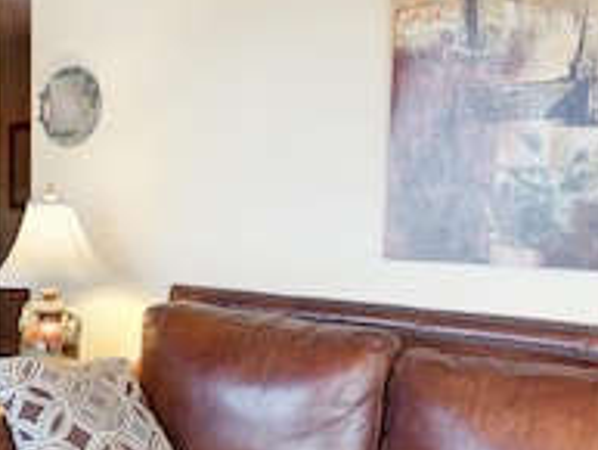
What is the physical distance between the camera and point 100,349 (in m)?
2.56

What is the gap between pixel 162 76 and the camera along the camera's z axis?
243 centimetres

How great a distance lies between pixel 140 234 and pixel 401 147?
3.15ft

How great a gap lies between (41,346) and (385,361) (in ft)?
3.84

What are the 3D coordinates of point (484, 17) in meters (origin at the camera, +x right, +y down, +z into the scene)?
(0.41, -0.53, 2.02)

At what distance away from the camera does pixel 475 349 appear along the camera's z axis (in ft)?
6.38

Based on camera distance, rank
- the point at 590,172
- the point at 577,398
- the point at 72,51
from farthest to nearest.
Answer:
the point at 72,51
the point at 590,172
the point at 577,398

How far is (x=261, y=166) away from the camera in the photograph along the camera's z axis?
2.28 m

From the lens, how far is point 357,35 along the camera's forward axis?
2.16 m

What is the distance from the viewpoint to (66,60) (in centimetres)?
262

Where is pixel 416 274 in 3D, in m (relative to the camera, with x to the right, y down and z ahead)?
(0.27, 0.14, 2.10)

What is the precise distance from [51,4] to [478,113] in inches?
66.8

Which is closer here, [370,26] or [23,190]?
[370,26]

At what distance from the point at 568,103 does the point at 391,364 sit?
30.1 inches

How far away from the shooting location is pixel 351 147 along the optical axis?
2163 mm

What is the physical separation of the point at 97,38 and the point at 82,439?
1684 millimetres

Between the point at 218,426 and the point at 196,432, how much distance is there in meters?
0.06

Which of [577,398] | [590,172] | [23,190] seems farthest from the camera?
[23,190]

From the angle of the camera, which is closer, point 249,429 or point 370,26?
point 249,429

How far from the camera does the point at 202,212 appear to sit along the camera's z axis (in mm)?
2374

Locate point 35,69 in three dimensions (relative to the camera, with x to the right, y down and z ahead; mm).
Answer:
(-1135, -686, 2692)

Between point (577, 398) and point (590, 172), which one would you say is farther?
point (590, 172)

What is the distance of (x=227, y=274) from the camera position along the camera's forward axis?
7.67 feet
